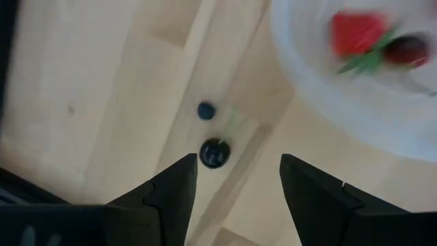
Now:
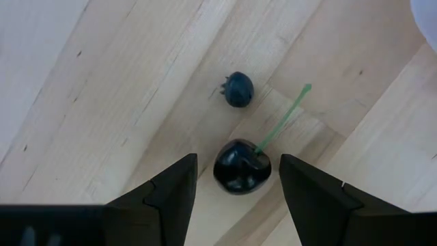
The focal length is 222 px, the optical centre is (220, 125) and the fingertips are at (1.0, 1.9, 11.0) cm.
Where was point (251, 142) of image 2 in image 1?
[218, 138]
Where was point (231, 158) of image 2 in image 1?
[207, 149]
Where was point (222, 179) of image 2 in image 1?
[204, 159]
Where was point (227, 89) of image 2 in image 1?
[199, 112]
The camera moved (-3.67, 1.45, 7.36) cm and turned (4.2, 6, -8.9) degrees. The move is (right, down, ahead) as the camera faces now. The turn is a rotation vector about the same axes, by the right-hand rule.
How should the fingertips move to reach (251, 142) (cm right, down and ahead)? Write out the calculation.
In image 1: (218, 138)
Lens distortion: small
With the camera's turn undone = (218, 138) rotated by (-4.2, -6, 8.9) degrees = (191, 152)
Disparity in x = 191 − 251 = -60 px
Pixels from centre = 191 − 220 = -29 px
Depth = (focal length × move right − pixels from centre × move ahead) / disparity = (222 × (-3.67) − (-29) × 7.36) / (-60) = (-814.74 − (-213.44)) / (-60) = -601.3 / (-60) = 10.0 cm
Right of the camera = (x − centre x) × depth / focal length = (251 − 220) × 10.0 / 222 = 1.4 cm
Down from the camera = (y − centre y) × depth / focal length = (142 − 125) × 10.0 / 222 = 0.8 cm
From the fingertips = (right, down, depth) − fingertips = (1.4, 0.8, 10.0) − (1.0, 1.9, 11.0) = (0.4, -1.1, -1.0) cm
Would closing now pinch that exact spot? maybe
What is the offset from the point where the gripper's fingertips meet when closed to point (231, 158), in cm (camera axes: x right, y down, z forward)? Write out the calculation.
In image 1: (207, 149)
Lens distortion: small
With the camera's turn undone = (207, 149) rotated by (-4.2, -6, 8.9) degrees = (178, 162)
Disparity in x = 178 − 231 = -53 px
Pixels from centre = 178 − 220 = -42 px
Depth = (focal length × move right − pixels from centre × move ahead) / disparity = (222 × (-3.67) − (-42) × 7.36) / (-53) = (-814.74 − (-309.12)) / (-53) = -505.62 / (-53) = 9.5 cm
Right of the camera = (x − centre x) × depth / focal length = (231 − 220) × 9.5 / 222 = 0.5 cm
Down from the camera = (y − centre y) × depth / focal length = (158 − 125) × 9.5 / 222 = 1.4 cm
From the fingertips = (right, down, depth) − fingertips = (0.5, 1.4, 9.5) − (1.0, 1.9, 11.0) = (-0.5, -0.5, -1.5) cm
Would closing now pinch that exact spot? yes
